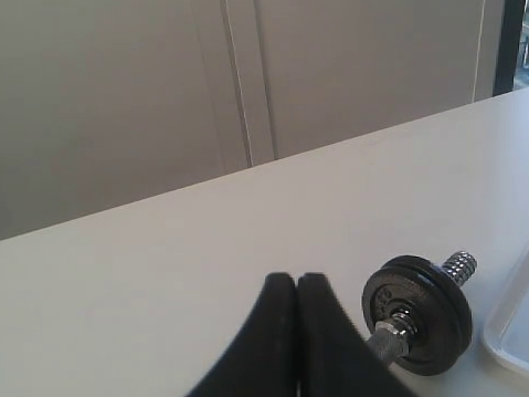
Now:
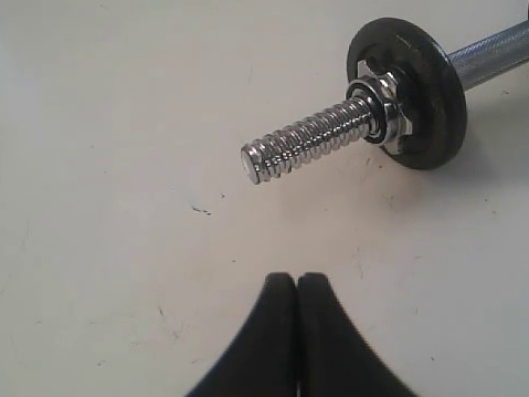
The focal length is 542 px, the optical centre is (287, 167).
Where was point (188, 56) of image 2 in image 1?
out of view
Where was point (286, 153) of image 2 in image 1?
out of view
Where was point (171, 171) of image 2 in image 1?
out of view
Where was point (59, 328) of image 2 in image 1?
out of view
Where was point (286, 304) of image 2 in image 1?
on the gripper
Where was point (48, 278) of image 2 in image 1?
out of view
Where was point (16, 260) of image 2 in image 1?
out of view
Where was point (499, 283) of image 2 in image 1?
out of view
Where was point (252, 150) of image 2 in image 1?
out of view
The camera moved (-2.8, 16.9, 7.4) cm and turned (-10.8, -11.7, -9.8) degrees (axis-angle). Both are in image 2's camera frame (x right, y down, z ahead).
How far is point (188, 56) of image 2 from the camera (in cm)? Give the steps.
Match in image 1: out of view, so can't triangulate
Estimated depth ~ 45.0 cm
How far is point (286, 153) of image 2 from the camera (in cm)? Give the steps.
Match in image 1: out of view, so can't triangulate
Estimated depth ~ 25.5 cm
